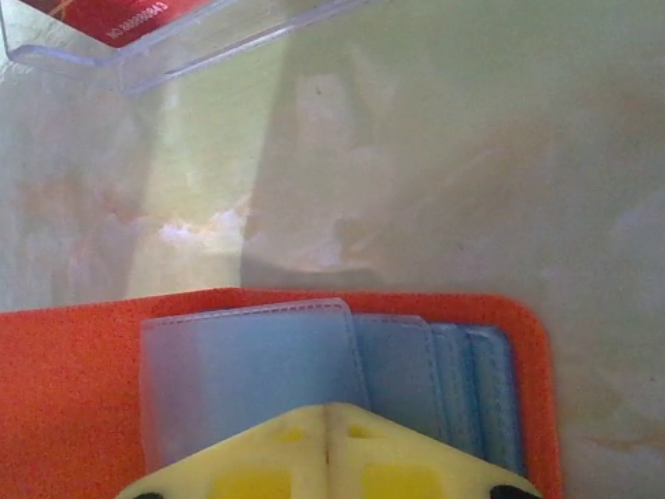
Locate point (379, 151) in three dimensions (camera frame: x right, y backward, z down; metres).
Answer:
(0.008, -0.093, -0.017)

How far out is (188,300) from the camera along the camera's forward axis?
0.124m

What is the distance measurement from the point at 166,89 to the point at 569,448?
11.9 cm

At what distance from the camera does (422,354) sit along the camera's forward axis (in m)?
0.088

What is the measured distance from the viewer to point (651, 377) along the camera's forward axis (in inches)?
2.73

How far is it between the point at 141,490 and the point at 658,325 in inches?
2.65

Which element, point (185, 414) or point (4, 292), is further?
point (4, 292)

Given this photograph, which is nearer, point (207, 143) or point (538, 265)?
point (538, 265)

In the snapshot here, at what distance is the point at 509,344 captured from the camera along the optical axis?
81mm

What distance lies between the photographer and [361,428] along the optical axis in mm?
83

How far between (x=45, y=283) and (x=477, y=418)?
17.8cm

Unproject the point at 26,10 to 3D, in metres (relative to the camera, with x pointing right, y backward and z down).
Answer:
(-0.116, -0.192, -0.090)

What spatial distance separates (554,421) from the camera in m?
0.078

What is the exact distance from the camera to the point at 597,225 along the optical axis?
0.071 meters

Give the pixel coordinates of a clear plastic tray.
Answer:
[217,45]

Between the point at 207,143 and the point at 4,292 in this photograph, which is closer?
the point at 207,143

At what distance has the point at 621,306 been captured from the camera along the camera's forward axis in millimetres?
71
